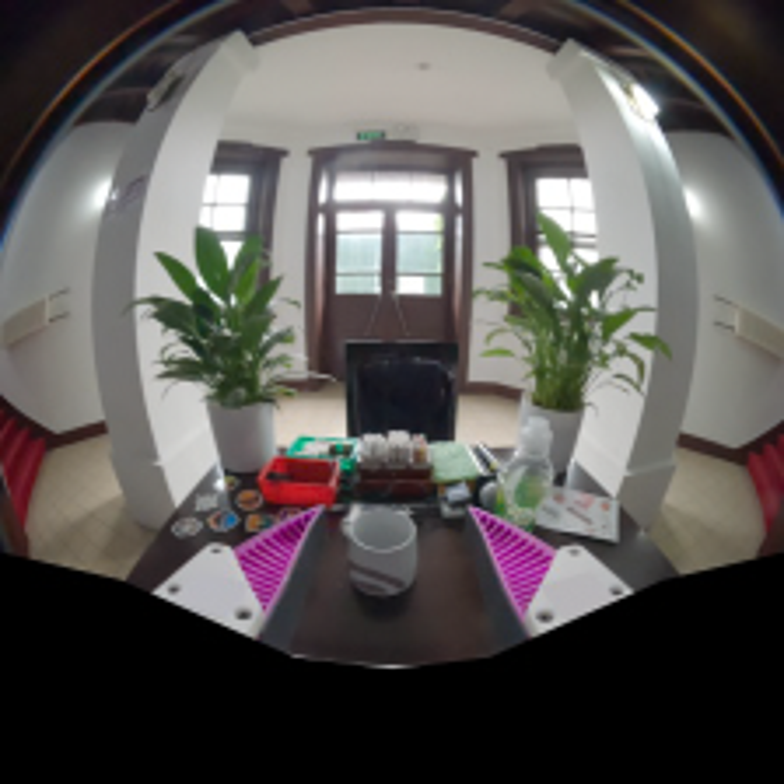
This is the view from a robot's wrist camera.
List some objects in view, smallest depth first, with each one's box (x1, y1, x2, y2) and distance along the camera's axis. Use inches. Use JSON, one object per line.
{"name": "small white bottle", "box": [497, 416, 553, 528], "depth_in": 13.2}
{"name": "gray ceramic mug", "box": [343, 508, 416, 595], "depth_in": 15.5}
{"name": "round sticker", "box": [172, 518, 203, 539], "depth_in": 16.1}
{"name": "round sticker", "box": [206, 511, 238, 532], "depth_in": 17.6}
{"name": "green leafy plant", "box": [130, 228, 294, 410], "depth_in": 17.7}
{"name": "white paper card", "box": [536, 486, 620, 542], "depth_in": 19.1}
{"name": "round sticker", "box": [234, 490, 262, 511], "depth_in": 20.4}
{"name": "round sticker", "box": [214, 476, 242, 494], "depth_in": 21.6}
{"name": "white plant pot", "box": [518, 392, 584, 472], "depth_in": 22.2}
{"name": "red plastic basket", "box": [259, 455, 340, 508], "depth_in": 22.9}
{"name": "white plant pot", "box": [206, 402, 276, 472], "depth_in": 23.0}
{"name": "green plastic basket", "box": [287, 434, 357, 476], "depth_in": 23.3}
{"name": "black chair", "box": [346, 343, 458, 441], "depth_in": 41.9}

